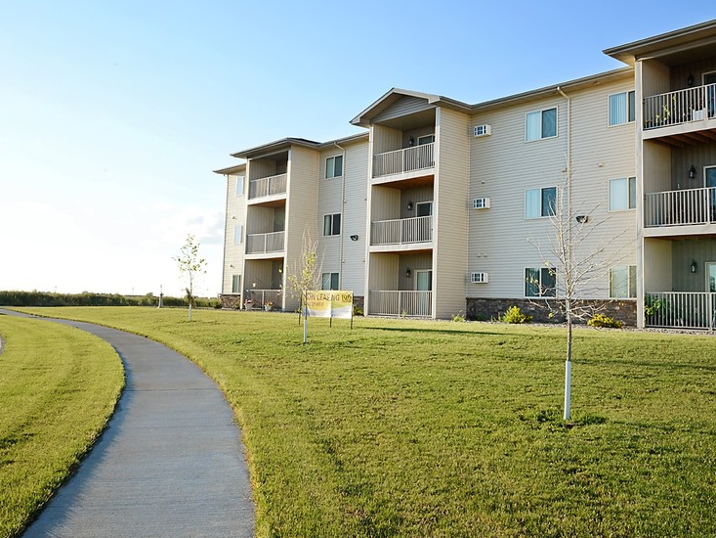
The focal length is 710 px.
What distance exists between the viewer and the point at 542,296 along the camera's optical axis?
24069mm

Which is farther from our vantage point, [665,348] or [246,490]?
[665,348]

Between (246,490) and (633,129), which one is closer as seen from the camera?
(246,490)

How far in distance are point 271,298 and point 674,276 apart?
20742 millimetres

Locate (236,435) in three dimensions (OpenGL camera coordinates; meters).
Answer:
(-1.40, -1.92, -8.38)

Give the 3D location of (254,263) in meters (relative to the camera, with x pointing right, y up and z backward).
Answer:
(-5.54, 0.30, -38.29)

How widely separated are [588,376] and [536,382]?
2.92 ft

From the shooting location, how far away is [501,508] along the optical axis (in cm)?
584

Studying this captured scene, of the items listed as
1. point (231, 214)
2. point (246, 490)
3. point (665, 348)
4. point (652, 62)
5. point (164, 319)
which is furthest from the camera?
point (231, 214)

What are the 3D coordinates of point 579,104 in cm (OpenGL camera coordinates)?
(752, 558, -2377)

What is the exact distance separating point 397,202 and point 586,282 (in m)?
9.83

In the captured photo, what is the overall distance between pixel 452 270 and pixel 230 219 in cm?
1875

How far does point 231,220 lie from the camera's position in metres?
41.5

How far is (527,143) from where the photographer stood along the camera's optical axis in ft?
83.6

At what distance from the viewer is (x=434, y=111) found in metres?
27.6

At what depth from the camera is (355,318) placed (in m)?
26.9

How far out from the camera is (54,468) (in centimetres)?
682

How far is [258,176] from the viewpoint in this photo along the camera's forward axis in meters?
38.4

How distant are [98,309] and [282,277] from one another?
9.81 m

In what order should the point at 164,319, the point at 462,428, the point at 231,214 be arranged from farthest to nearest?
1. the point at 231,214
2. the point at 164,319
3. the point at 462,428

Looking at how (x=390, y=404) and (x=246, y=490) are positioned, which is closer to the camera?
(x=246, y=490)

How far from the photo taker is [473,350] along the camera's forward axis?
45.2 ft

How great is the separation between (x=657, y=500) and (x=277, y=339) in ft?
40.0
